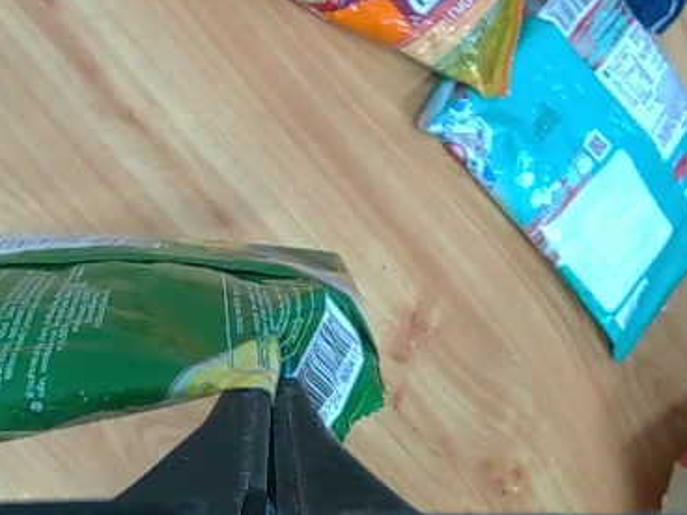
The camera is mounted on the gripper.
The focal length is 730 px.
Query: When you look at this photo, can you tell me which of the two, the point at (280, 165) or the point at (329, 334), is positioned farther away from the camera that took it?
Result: the point at (280, 165)
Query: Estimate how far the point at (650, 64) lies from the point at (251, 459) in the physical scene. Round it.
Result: 35cm
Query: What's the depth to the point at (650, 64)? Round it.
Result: 38cm
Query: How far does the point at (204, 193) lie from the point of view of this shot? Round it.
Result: 30cm
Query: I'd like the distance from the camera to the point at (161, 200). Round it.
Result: 29cm
